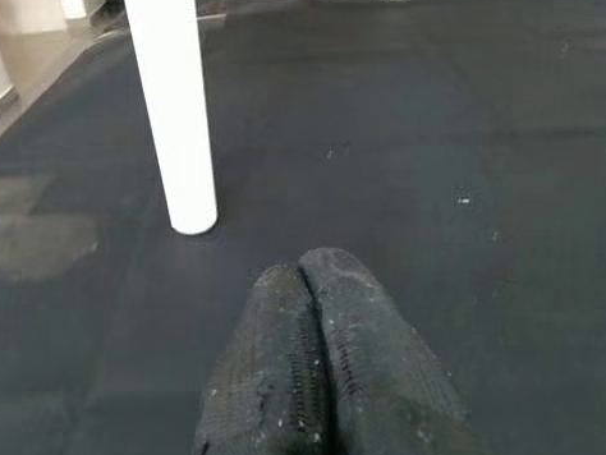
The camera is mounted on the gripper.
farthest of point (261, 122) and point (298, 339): Point (261, 122)
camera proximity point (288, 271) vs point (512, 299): Point (288, 271)
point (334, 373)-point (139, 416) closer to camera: Point (334, 373)
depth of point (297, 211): 33.1 cm
